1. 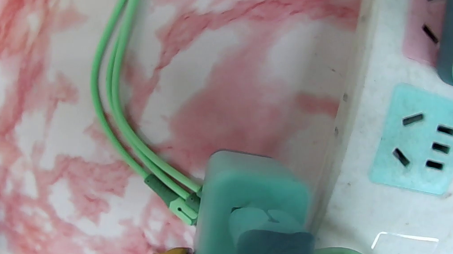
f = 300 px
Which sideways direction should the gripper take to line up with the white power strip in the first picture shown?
Right.
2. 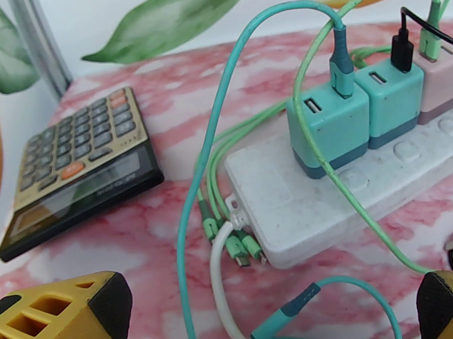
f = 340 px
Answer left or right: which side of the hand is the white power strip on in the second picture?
Right.
